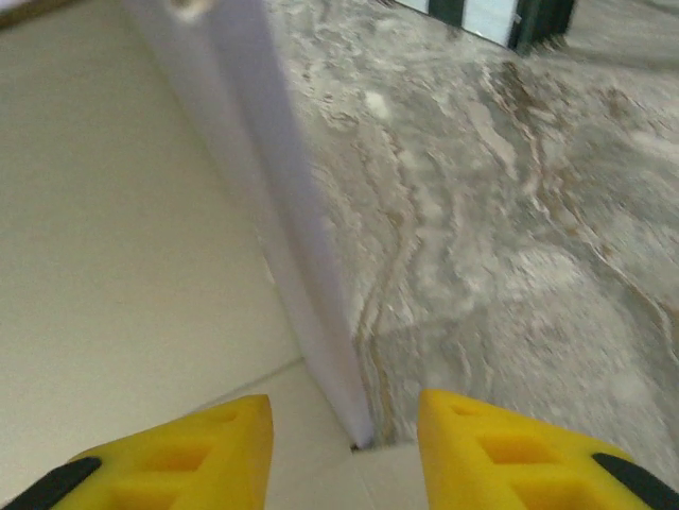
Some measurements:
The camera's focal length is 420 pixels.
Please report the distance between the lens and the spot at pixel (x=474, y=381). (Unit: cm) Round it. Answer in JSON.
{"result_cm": 15}
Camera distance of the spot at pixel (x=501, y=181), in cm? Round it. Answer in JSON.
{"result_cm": 21}
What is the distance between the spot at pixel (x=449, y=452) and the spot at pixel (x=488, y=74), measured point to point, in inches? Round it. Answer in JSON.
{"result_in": 10}
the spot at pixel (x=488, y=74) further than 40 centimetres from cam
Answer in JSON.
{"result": false}
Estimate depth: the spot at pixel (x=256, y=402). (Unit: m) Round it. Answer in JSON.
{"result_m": 0.08}
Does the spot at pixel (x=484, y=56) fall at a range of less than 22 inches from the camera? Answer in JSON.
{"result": true}
